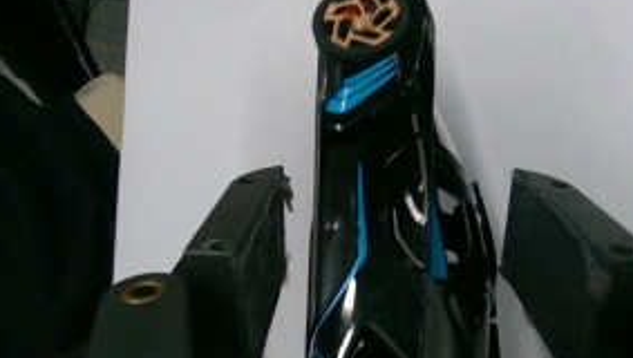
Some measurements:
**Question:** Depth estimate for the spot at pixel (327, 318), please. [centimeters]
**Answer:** Approx. 8.2 cm

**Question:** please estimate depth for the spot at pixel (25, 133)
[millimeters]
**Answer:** Approx. 282 mm

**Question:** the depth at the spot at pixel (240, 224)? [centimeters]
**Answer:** Approx. 8.1 cm

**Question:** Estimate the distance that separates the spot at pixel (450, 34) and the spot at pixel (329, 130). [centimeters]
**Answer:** Approx. 10.7 cm

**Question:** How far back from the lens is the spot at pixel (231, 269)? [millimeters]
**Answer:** Approx. 71 mm

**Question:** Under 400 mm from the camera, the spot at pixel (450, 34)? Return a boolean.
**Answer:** True

